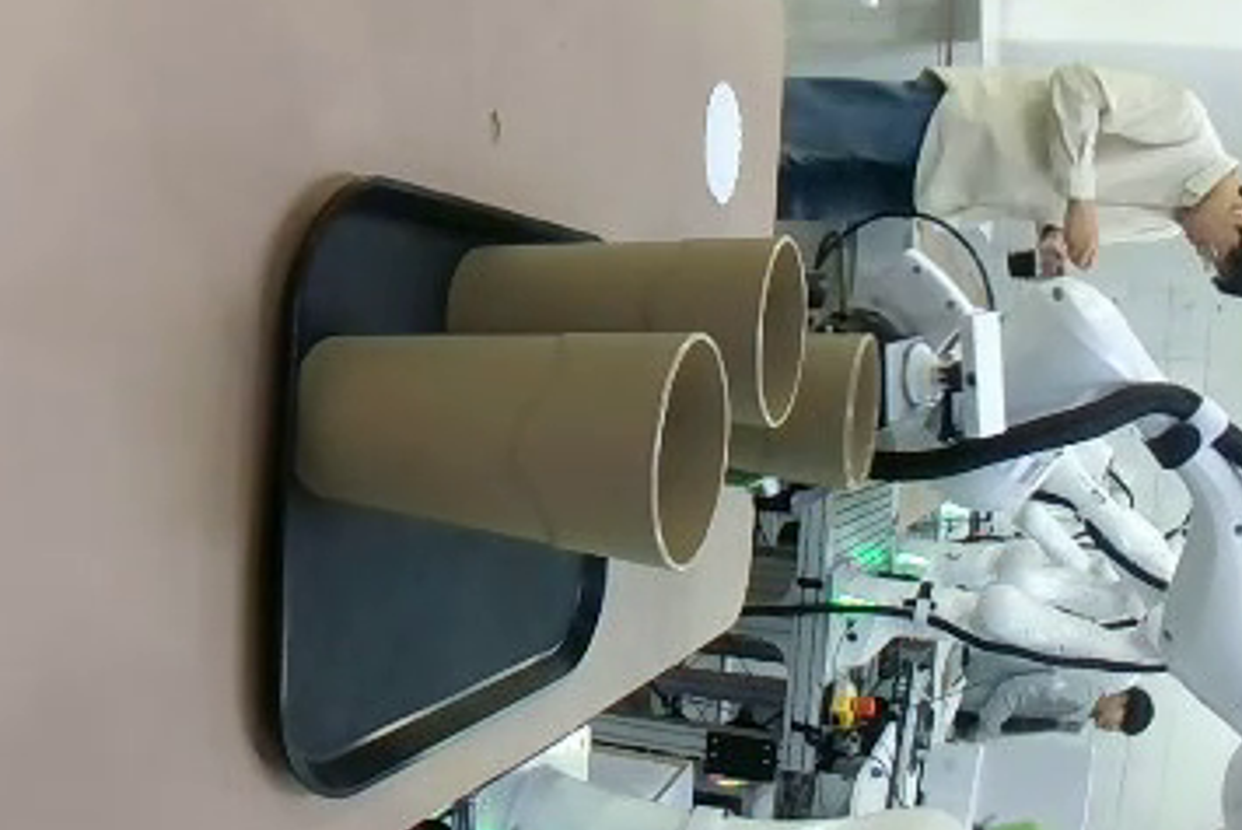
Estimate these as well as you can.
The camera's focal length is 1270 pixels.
<question>If you measured the cup seen at (586, 443) with a tape, what would you get along its longest side (millimeters)?</question>
<answer>169</answer>
<question>the cup seen at (586, 443) how wide
[millimeters]</question>
<answer>72</answer>
<question>Depth estimate for the cup seen at (586, 443), please. [millimeters]</question>
<answer>427</answer>
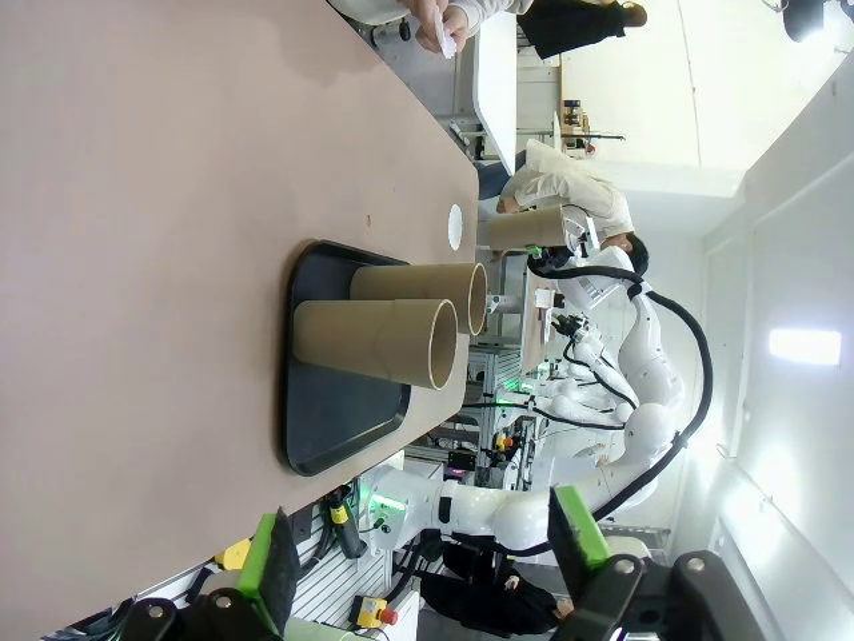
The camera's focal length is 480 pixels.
<question>Depth estimate for the cup seen at (402, 341), please. [millimeters]</question>
<answer>427</answer>
